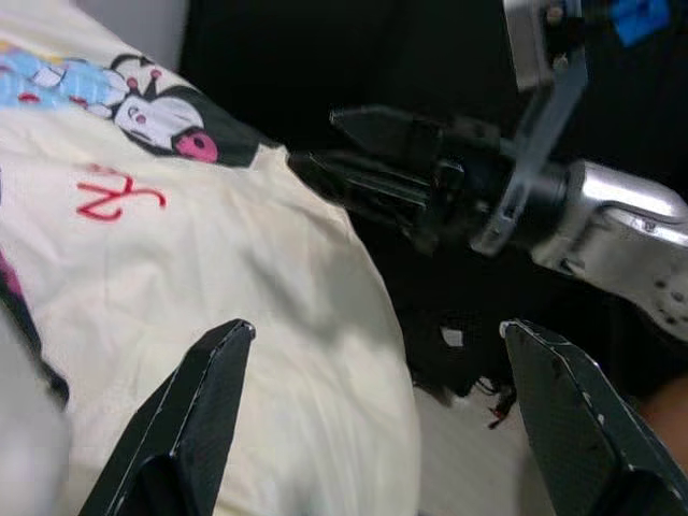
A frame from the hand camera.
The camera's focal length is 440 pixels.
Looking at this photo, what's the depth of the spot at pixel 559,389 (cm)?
Roughly 8.5 cm

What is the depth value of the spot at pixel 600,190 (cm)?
Roughly 21.6 cm

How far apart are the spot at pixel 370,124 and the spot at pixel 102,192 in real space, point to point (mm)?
Roughly 179 mm

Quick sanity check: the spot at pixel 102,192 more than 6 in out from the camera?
Yes

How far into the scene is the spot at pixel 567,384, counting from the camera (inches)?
Roughly 3.2 in

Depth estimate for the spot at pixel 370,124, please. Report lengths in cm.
Roughly 23.1 cm

